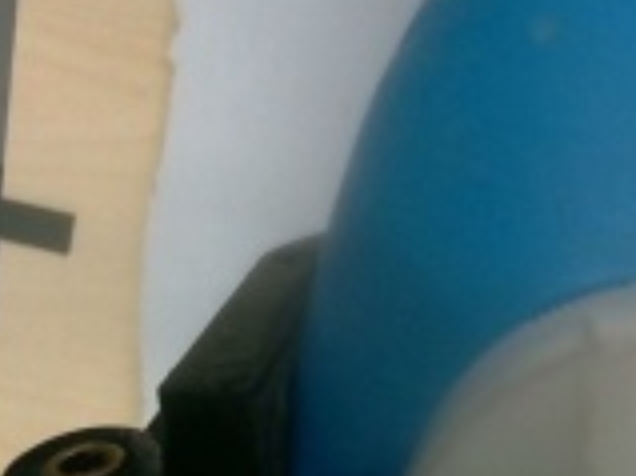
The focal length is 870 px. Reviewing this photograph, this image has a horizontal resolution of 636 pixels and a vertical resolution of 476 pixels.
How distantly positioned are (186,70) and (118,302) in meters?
0.13

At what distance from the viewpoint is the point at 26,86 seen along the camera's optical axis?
473 mm

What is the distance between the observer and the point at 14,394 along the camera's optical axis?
499 mm

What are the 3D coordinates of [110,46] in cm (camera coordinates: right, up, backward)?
(-9.8, 9.5, -45.9)

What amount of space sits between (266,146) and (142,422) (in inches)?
6.21

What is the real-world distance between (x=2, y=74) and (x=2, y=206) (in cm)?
77.1

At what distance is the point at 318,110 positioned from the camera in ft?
1.41

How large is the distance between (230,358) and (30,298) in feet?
1.41

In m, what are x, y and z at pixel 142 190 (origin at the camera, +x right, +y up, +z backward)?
(-0.085, 0.024, -0.466)

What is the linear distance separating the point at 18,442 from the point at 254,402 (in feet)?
1.52

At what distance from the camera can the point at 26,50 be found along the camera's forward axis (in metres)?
0.47

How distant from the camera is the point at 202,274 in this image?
45.3 centimetres

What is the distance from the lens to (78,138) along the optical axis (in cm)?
47.1

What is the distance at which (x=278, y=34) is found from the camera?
42.8 cm

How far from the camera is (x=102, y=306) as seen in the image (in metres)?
0.48

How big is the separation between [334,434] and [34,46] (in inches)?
16.97

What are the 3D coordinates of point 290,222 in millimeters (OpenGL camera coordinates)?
(-11, 8, -440)

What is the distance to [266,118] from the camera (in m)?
0.43
